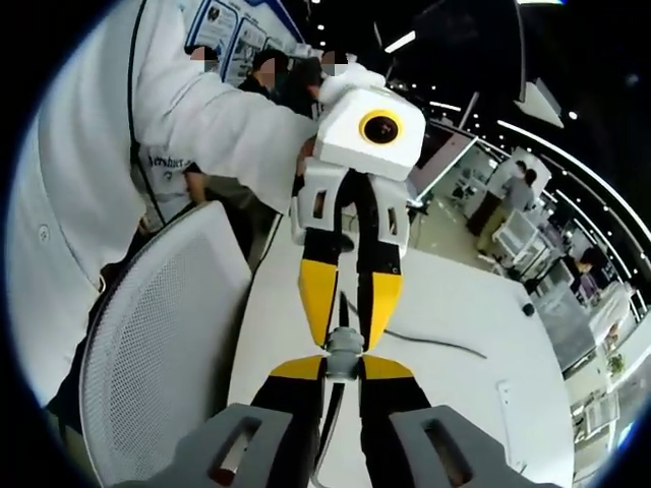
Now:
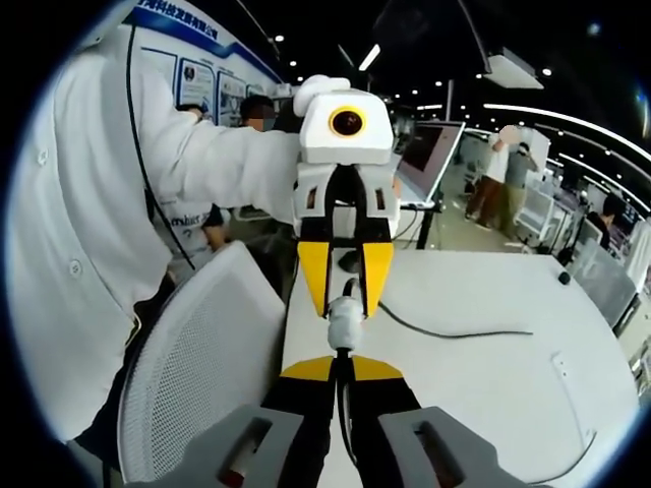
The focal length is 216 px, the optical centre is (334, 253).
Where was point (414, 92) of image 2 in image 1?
[433, 87]
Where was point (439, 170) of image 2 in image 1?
[438, 173]
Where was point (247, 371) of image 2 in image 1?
[205, 339]
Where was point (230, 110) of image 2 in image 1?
[243, 58]
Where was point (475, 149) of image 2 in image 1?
[475, 159]
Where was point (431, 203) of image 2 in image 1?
[420, 203]
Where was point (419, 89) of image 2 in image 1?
[439, 86]
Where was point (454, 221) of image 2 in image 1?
[434, 219]
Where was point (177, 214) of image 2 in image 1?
[161, 154]
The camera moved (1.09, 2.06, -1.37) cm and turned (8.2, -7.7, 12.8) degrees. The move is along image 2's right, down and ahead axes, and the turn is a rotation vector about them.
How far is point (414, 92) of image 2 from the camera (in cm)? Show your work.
Match in image 1: (433, 87)
Lens distortion: too large to triangulate
Depth by eye: about 369.1 cm
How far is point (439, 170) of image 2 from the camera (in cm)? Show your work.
Match in image 1: (438, 173)
Lens distortion: too large to triangulate
Depth by eye: about 48.1 cm
